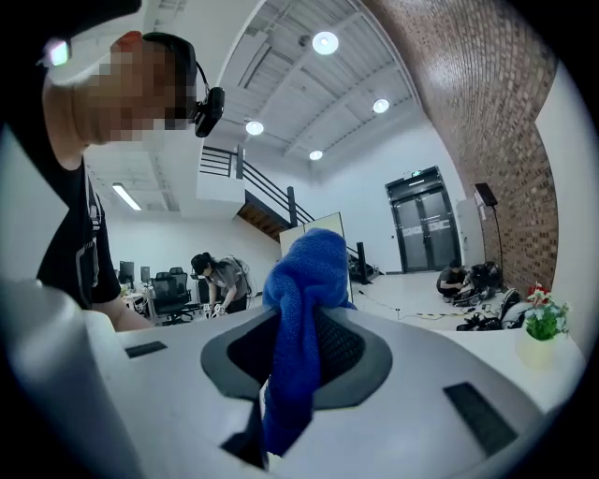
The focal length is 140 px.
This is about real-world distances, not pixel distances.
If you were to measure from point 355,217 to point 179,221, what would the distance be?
20.627 feet

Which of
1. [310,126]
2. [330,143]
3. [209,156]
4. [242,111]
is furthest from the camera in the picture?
[330,143]

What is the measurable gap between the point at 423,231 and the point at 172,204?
7.832 meters

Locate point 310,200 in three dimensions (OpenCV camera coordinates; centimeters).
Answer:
(54.9, -168.8, 659.1)

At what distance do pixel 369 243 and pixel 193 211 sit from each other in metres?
6.002

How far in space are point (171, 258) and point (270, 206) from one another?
3420 mm

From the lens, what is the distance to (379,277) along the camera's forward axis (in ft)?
14.906

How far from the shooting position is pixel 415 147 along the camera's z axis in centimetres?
360.5

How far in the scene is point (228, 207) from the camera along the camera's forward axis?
3.431 meters

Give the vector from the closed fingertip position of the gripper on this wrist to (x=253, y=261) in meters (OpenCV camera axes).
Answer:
(-1.575, 0.831, 4.629)

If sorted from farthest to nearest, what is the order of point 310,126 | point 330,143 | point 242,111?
point 330,143 → point 310,126 → point 242,111

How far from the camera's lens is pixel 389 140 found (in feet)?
13.920

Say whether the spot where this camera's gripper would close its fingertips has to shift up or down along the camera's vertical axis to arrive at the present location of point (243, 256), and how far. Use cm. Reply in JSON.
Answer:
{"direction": "down", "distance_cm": 64.7}

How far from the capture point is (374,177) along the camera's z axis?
16.078ft

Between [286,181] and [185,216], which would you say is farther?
[286,181]

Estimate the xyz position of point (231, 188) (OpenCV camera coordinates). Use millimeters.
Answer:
(-1629, -1157, 3151)

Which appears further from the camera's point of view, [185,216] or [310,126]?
[310,126]

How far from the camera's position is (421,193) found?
375.1cm

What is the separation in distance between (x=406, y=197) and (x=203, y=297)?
723.1 centimetres

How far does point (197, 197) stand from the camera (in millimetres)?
2611

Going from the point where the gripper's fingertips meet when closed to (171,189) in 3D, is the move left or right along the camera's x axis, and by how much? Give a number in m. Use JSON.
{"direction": "left", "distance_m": 3.089}

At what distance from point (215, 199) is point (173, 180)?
109.5cm

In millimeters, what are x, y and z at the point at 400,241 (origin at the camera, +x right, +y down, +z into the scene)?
(3603, 206, 4393)

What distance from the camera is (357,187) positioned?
5463 mm

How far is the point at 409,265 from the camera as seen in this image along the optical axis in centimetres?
415.7

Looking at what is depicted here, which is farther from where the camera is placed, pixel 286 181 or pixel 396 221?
pixel 286 181

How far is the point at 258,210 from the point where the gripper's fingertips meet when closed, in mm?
4164
